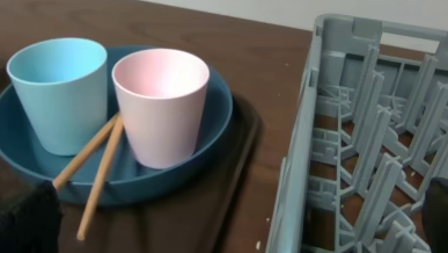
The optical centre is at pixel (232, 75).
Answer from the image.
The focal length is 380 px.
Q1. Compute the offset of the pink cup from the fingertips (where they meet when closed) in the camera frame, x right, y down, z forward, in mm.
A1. (-62, -34, 231)

